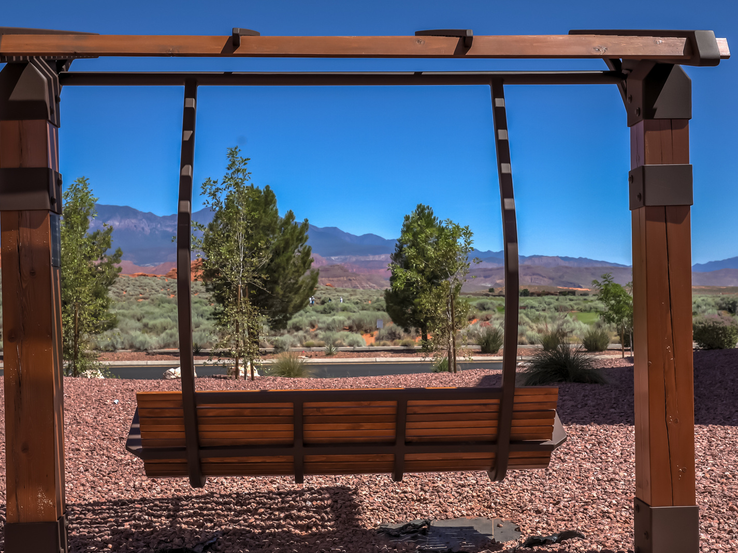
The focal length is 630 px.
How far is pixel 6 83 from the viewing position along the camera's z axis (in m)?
2.88

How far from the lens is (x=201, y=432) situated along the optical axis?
9.72 ft

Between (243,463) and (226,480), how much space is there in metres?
2.04

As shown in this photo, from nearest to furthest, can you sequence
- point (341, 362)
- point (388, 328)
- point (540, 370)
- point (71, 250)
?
point (540, 370) → point (71, 250) → point (341, 362) → point (388, 328)

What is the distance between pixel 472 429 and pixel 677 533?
1109 millimetres

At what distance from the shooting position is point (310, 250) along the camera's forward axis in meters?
22.1

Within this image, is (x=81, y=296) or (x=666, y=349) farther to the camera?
(x=81, y=296)

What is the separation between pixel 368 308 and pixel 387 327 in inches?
488

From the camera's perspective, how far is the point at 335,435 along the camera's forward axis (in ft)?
9.99

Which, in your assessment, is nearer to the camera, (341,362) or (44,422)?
(44,422)

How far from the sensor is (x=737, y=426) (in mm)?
6127

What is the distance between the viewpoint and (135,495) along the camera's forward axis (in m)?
4.48

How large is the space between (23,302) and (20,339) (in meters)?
0.17

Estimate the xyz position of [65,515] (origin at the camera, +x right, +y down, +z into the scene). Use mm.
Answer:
(-1525, 1203, 3077)

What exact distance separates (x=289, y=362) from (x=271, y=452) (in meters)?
8.84

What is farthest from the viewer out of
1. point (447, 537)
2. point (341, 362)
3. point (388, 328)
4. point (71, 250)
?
point (388, 328)

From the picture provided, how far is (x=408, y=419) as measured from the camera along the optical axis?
3027 millimetres

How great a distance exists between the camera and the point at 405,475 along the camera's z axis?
517 centimetres

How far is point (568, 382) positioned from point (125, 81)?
24.1ft

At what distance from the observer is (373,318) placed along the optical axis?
32191 mm

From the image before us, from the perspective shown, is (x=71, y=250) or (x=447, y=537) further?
(x=71, y=250)

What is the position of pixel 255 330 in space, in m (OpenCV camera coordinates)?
(-2.14, 1.02, 11.71)

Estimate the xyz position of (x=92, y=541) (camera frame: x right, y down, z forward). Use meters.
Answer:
(-1.59, 1.53, 3.52)
